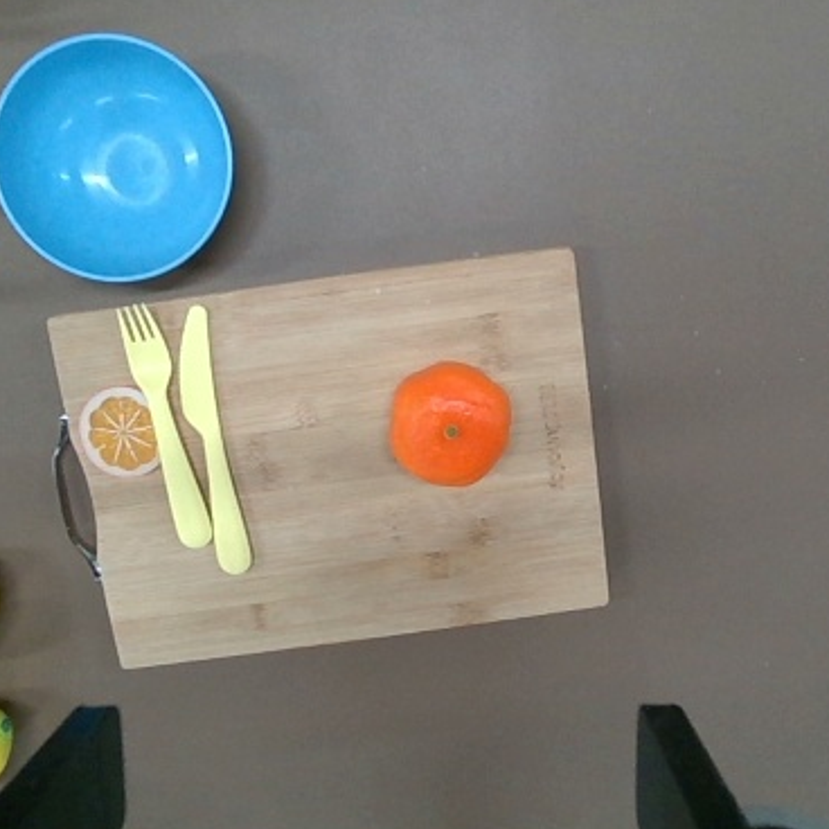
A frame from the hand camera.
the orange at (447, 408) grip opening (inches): 2.7
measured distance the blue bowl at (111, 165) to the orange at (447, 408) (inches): 9.8
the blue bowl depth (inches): 20.6
